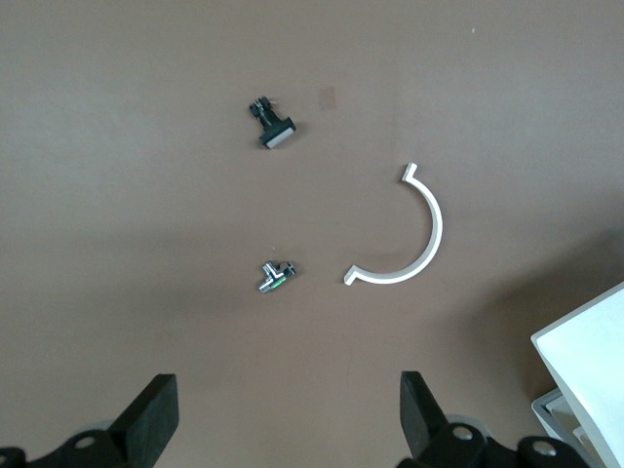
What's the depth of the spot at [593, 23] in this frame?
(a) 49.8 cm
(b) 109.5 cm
a
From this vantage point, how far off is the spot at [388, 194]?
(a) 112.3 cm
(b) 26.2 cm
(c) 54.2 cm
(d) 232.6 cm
c
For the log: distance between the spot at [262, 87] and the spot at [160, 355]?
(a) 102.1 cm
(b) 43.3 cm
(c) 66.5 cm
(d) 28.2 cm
b
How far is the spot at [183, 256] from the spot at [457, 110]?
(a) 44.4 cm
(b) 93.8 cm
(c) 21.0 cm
a
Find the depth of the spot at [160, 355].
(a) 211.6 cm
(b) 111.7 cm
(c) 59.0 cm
c
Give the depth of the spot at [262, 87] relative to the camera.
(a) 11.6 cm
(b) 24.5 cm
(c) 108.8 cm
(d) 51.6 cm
d
